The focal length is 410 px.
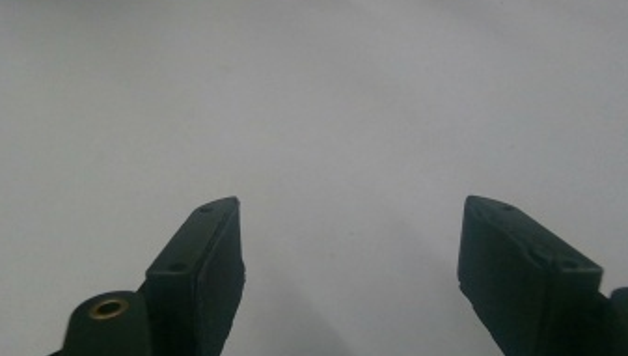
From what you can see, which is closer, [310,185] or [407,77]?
[310,185]

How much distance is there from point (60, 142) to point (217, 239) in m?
0.16

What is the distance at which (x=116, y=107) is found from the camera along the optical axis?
215 millimetres

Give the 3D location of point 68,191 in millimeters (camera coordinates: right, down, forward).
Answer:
(-109, 6, 180)

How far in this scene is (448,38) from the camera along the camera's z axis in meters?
0.27

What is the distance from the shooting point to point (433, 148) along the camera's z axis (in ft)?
0.67

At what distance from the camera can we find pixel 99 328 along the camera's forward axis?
6.0cm

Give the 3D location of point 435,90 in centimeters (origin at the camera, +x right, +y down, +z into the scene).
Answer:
(6.9, -5.0, 23.3)

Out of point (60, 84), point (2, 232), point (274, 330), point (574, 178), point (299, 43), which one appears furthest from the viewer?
point (299, 43)

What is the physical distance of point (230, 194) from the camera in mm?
181

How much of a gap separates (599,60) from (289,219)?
22.7 centimetres

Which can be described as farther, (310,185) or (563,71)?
(563,71)

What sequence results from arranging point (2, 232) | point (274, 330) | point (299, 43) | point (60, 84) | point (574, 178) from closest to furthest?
point (274, 330) → point (2, 232) → point (574, 178) → point (60, 84) → point (299, 43)

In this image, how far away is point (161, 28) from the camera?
264mm

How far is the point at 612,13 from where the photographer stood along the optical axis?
296 millimetres

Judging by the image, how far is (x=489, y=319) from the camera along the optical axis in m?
0.09

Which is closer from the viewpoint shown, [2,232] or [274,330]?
[274,330]

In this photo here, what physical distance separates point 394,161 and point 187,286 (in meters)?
0.15

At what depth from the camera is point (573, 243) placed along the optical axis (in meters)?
0.17

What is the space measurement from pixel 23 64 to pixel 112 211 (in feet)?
0.43

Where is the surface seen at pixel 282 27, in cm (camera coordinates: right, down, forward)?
(-2.1, -9.9, 27.0)

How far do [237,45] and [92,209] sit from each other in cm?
13.4

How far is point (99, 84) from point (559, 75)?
26.8 centimetres
